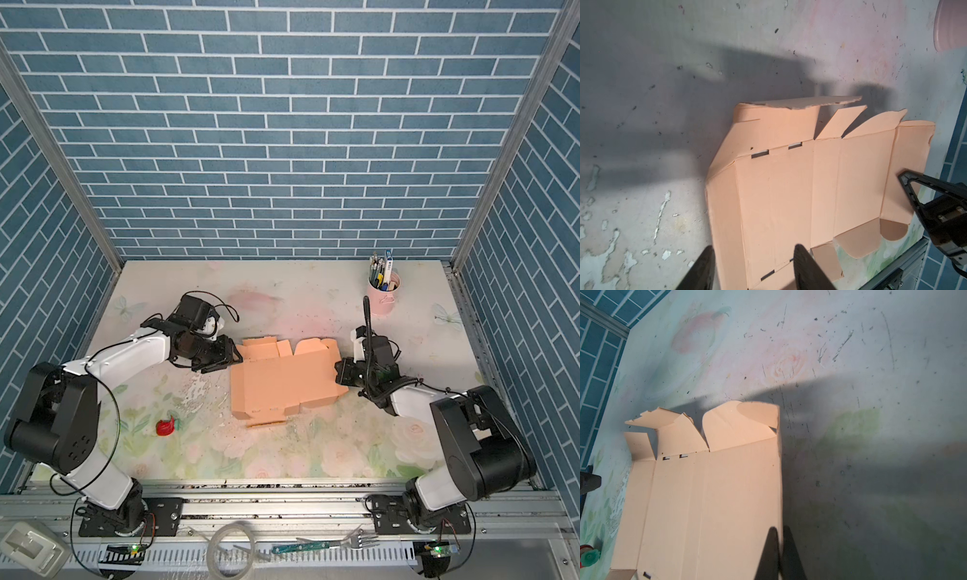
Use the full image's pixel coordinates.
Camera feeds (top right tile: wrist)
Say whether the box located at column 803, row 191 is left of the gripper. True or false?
False.
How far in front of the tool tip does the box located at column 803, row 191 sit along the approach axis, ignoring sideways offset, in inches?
About 3.9in, forward only.
